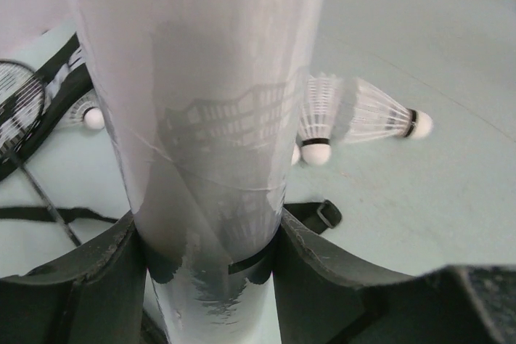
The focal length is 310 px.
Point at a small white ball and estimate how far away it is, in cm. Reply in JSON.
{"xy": [316, 152], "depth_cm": 29.0}
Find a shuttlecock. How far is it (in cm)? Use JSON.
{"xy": [382, 120], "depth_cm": 27.3}
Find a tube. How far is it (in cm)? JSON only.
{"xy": [198, 59], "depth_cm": 6.2}
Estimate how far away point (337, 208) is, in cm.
27.6
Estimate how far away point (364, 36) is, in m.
0.356
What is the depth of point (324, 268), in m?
0.075
